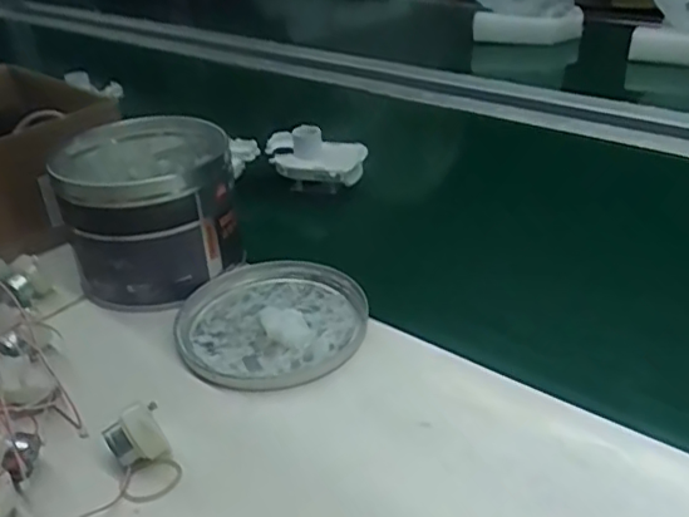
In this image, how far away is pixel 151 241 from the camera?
1.578ft

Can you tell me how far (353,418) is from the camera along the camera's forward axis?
1.325ft

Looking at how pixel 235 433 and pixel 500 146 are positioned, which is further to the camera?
pixel 500 146

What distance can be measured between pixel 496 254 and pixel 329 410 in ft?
2.17

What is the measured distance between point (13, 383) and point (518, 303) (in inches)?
30.87

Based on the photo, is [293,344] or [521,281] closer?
[293,344]

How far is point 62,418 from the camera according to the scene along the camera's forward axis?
0.41 meters

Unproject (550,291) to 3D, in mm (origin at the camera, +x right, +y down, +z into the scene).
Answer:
(305, 49, 1036)

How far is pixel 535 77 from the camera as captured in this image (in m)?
1.15

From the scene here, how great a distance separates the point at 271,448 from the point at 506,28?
2.925ft

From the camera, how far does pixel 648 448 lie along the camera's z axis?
37.8 centimetres

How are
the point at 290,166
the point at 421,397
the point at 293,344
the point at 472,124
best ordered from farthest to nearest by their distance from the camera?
the point at 472,124, the point at 290,166, the point at 293,344, the point at 421,397

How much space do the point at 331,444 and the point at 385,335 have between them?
3.63 inches

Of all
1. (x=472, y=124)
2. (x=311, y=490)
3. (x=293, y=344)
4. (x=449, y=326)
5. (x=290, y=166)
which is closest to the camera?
(x=311, y=490)

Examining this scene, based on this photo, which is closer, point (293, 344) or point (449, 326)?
point (293, 344)

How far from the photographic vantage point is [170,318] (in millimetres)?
492

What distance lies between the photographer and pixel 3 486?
344mm

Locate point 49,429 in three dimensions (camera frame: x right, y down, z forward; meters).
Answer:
(-0.173, 0.101, 0.411)

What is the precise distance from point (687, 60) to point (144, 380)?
0.88 metres

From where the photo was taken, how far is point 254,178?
689 mm

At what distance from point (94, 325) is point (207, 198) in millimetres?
129

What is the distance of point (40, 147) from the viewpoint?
58.5 cm

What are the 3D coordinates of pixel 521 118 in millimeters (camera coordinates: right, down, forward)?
(220, -174, 869)
